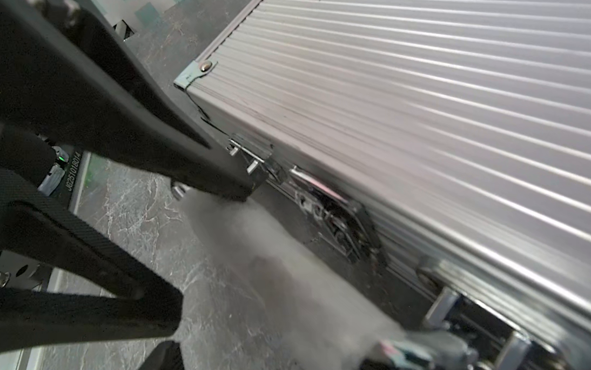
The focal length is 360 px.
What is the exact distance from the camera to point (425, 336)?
83 millimetres

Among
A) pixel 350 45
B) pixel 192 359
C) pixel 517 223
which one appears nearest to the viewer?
pixel 517 223

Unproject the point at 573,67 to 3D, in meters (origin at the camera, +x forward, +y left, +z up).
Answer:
(0.082, -0.061, 0.024)

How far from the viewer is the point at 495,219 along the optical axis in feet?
0.24

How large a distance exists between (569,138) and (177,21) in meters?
0.42

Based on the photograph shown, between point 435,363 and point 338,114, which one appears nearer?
point 435,363

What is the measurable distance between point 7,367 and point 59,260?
0.588 feet

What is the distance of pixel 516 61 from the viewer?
91 millimetres

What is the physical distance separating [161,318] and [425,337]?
7.0 centimetres

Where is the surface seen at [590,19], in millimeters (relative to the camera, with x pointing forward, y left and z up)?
(87, -69, 36)

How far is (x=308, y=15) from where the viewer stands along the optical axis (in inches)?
5.91

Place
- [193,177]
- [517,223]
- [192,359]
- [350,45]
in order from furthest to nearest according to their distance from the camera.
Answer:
[192,359] > [350,45] > [193,177] > [517,223]

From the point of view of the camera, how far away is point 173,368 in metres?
0.09

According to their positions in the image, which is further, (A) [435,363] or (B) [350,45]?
(B) [350,45]

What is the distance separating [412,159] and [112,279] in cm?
8.6

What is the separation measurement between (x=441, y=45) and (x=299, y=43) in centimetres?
5.6

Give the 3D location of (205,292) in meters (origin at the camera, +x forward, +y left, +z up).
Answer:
(0.174, 0.044, -0.047)

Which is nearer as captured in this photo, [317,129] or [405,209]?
[405,209]

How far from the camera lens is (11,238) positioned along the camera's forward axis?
89 mm

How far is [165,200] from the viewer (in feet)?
0.75

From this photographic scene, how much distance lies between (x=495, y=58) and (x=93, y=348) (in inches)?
8.36

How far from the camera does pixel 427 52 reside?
107 mm

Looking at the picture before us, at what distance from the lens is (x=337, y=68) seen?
0.12 metres
